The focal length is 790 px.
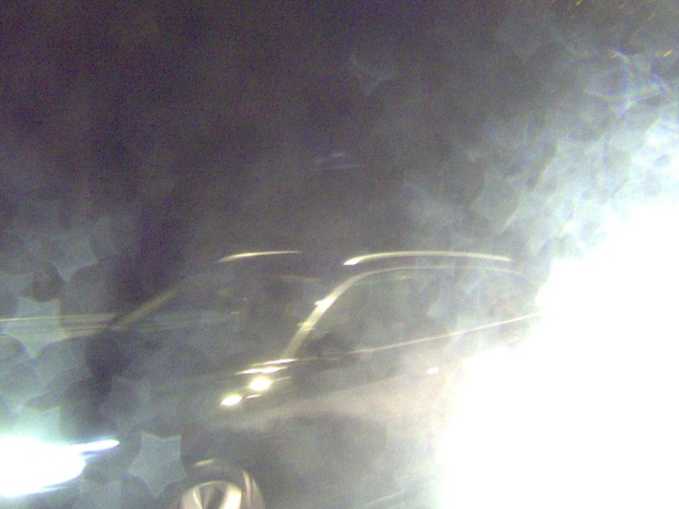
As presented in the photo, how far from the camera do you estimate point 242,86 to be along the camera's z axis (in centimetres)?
1973

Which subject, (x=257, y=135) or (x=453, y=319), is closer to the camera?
(x=453, y=319)

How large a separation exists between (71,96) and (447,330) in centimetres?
1304

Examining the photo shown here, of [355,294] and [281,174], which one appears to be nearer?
[355,294]

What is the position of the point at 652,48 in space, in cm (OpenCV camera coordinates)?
(1256, -814, 3489)

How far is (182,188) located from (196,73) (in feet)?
8.84

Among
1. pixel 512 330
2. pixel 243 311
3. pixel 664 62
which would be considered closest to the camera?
pixel 243 311

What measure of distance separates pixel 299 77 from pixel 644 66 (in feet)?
71.3

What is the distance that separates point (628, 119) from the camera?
113 feet

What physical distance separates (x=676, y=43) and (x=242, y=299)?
36.3 meters

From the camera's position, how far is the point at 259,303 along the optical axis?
392cm

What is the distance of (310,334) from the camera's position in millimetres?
5064

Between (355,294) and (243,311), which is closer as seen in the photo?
(243,311)

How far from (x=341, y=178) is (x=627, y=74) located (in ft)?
74.7

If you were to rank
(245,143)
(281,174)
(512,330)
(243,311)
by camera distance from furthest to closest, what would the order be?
(245,143), (281,174), (512,330), (243,311)

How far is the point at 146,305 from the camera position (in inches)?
187

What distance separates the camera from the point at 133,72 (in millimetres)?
16627

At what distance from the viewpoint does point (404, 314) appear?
14.6ft

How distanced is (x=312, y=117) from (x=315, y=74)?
372 cm

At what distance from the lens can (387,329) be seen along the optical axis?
4.33 meters

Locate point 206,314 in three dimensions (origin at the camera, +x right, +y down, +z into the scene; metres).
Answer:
(-0.69, 0.30, 4.04)

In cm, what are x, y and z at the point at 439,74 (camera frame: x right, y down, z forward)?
(319, -574, 2701)

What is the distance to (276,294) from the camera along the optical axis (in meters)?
3.92
